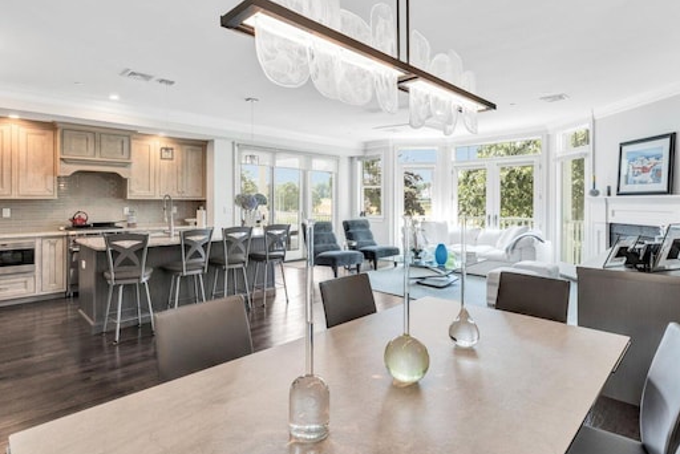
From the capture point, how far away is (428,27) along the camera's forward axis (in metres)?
3.11

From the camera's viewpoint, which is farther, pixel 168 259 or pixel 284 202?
pixel 284 202

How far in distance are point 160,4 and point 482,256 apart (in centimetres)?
595

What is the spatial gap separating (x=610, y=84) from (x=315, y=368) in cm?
512

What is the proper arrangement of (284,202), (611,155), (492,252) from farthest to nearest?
(284,202) → (492,252) → (611,155)

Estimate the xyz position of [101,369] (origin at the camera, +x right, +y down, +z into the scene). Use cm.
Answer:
(-183, 109, 311)

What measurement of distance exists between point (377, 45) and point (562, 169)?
648 centimetres

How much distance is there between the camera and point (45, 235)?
5.12 meters

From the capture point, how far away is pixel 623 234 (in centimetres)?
568

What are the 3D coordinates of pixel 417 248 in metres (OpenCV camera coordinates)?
(1.25, 0.34, 6.62)

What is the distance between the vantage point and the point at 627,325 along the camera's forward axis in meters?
2.70

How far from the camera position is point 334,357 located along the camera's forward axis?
5.08ft

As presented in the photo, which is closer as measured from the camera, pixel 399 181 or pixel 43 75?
pixel 43 75

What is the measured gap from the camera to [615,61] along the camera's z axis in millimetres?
3979

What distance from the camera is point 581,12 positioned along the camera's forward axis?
9.54 ft

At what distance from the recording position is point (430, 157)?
874 cm

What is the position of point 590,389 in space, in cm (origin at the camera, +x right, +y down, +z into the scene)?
(78, 50, 131)

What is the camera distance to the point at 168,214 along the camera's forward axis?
6502 millimetres

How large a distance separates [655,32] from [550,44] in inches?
30.0

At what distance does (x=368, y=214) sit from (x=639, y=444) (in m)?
8.00

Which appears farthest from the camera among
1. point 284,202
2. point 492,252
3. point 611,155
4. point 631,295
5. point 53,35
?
point 284,202

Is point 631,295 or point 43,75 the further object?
point 43,75

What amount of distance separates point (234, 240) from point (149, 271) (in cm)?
100
